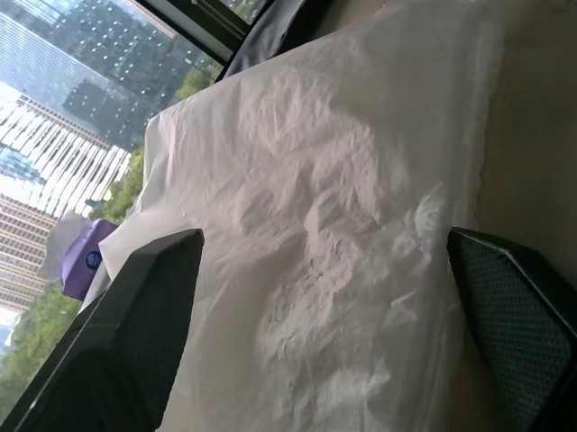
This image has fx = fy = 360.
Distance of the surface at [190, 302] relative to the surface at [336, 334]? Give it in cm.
3.8 centimeters
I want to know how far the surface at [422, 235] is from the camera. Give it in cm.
9.4 centimeters
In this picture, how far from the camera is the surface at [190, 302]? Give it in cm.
9.1 centimeters
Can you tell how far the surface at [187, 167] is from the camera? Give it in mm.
196 millimeters
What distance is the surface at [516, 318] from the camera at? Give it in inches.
2.8 inches
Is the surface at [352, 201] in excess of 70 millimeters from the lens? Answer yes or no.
Yes
